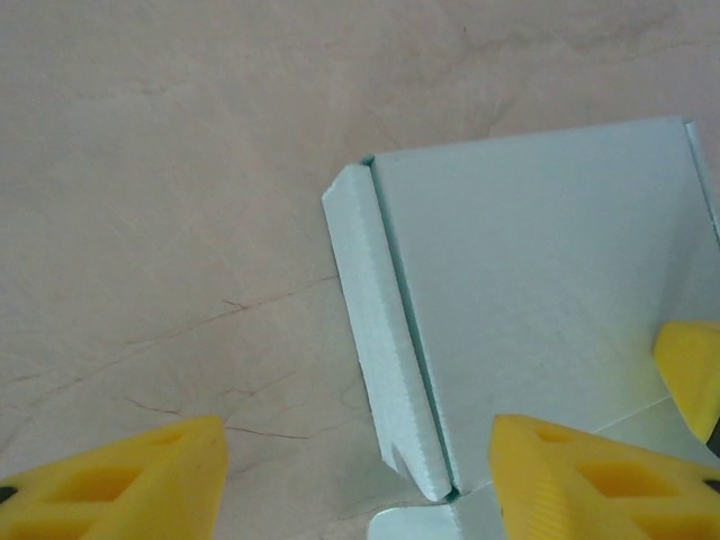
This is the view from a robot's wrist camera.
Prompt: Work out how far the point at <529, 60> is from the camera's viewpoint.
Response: The camera is 0.209 metres from the point at <529, 60>.

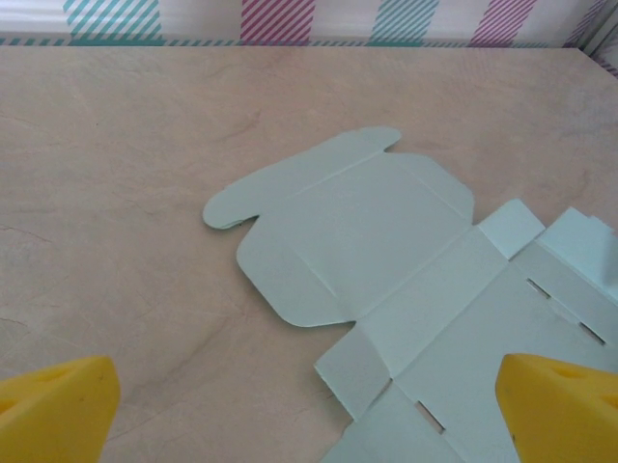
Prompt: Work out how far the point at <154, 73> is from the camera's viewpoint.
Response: The camera is 0.362 metres from the point at <154, 73>.

